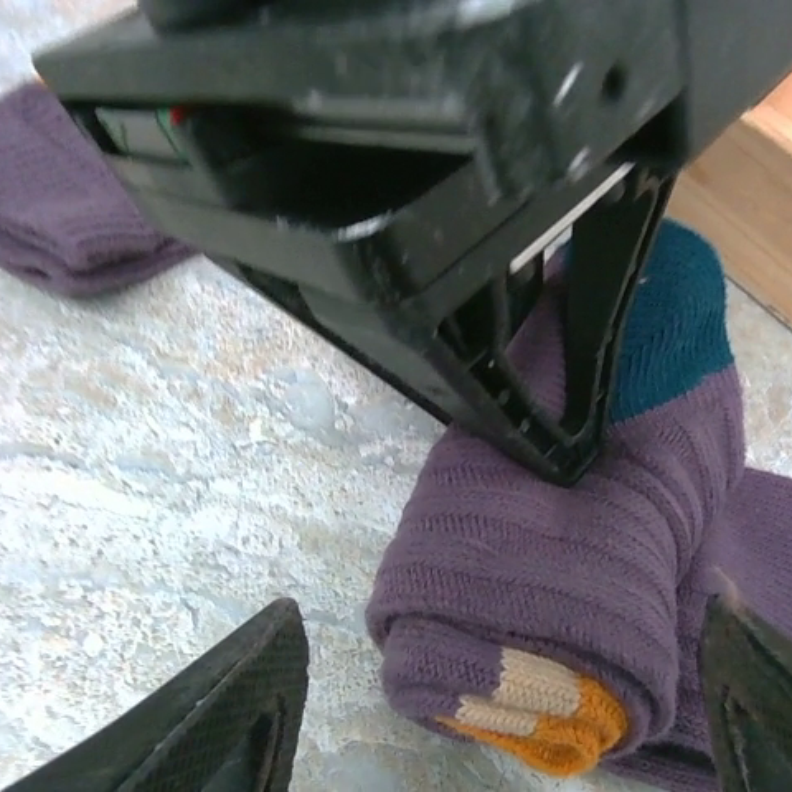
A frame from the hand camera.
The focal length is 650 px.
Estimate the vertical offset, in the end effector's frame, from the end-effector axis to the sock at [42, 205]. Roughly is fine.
It's 0.04 metres up in the gripper's frame.
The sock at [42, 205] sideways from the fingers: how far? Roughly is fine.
Approximately 0.12 metres to the left.
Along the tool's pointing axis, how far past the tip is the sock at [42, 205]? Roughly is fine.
The sock at [42, 205] is 0.10 metres ahead.
